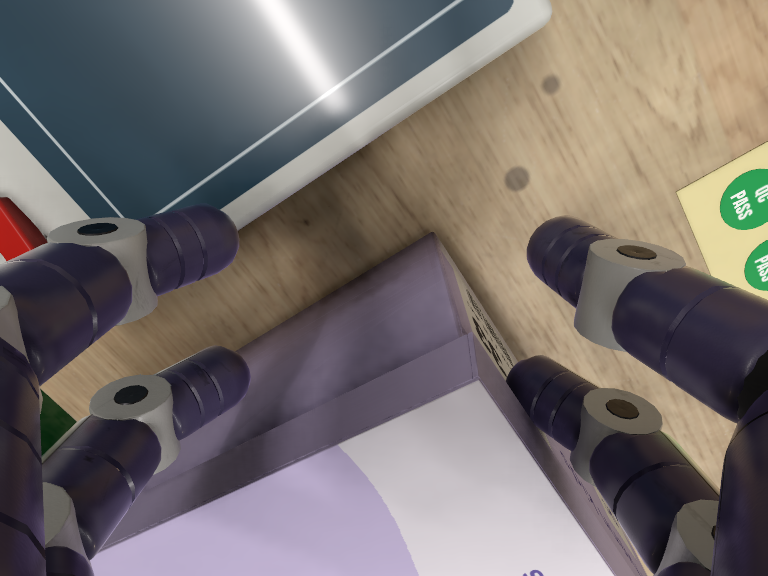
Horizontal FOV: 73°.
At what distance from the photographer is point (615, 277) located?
0.143 m

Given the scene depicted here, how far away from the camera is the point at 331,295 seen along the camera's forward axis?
0.320 meters

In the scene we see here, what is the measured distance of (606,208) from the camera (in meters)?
0.303

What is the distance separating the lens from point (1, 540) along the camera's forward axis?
0.206 ft

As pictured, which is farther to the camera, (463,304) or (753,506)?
(463,304)

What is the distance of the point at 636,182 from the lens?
0.973 feet

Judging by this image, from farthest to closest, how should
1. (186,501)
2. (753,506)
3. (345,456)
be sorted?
(186,501) > (345,456) > (753,506)

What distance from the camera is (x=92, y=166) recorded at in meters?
0.229

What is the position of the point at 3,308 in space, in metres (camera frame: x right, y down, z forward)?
(-0.077, 0.004, 0.105)

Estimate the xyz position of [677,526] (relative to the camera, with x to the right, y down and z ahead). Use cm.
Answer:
(7.5, 6.1, 13.4)

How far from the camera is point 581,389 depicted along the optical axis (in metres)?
0.190

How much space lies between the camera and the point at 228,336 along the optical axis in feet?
1.113

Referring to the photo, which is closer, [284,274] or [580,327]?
[580,327]

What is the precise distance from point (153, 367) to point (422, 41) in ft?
0.880

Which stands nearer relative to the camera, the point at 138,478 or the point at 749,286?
the point at 138,478

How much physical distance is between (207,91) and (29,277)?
12.4 centimetres

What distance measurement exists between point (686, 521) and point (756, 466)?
0.227 ft

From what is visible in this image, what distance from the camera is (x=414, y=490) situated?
184 millimetres

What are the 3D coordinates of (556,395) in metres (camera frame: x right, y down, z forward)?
(0.063, 0.040, 0.191)

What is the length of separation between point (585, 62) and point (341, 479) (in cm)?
23.7

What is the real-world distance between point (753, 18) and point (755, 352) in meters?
0.238

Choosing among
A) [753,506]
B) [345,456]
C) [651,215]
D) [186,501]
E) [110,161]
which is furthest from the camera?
[651,215]

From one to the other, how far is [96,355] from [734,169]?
407 millimetres
